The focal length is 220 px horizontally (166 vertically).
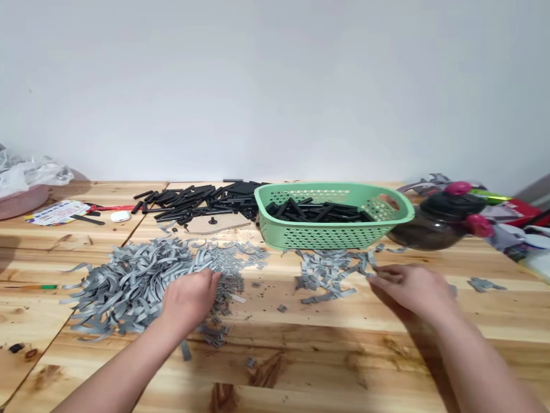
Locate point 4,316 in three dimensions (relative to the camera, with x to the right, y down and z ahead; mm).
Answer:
(-439, 239, 237)

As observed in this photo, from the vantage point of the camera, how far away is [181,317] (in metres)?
0.24

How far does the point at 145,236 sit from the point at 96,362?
0.32 metres

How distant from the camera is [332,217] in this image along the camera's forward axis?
0.54 meters

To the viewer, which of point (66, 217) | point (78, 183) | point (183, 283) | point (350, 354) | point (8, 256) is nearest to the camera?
point (183, 283)

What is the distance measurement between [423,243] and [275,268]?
1.062ft

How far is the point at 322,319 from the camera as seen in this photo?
0.35 meters

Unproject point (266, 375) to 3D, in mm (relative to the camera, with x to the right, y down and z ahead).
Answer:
(-8, 284, 262)

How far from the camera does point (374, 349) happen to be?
1.074 feet

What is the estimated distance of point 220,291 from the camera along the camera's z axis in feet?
1.18

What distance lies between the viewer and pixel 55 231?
43.6cm

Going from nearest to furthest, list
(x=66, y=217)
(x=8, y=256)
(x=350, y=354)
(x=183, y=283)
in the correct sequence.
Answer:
(x=183, y=283), (x=350, y=354), (x=8, y=256), (x=66, y=217)

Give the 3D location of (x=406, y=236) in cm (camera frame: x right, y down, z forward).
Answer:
(26.9, 9.0, 56.8)

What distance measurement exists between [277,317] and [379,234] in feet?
0.91

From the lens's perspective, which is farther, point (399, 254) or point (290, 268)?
point (399, 254)

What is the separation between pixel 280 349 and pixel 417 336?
0.649 feet

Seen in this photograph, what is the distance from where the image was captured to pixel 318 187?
0.59 metres

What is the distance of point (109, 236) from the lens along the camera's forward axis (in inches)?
17.55

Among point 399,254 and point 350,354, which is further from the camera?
point 399,254

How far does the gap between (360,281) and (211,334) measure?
0.948 ft

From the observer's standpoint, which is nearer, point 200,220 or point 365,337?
point 365,337

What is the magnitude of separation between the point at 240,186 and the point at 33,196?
2.107 ft

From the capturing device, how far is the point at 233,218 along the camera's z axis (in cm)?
57.0
